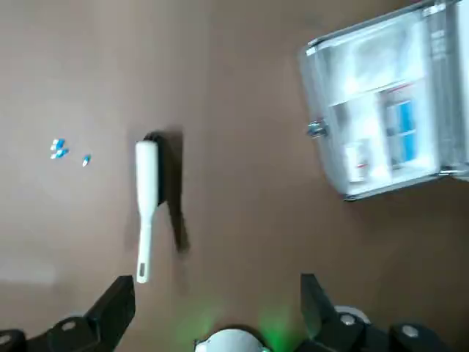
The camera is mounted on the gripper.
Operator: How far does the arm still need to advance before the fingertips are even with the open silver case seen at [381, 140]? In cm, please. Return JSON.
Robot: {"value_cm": 29.9}
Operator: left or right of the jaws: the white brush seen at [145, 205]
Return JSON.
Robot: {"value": "left"}
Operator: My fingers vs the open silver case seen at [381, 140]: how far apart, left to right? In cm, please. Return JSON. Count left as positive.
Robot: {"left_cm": -23.6}
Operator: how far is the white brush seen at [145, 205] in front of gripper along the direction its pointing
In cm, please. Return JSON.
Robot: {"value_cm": 38.7}
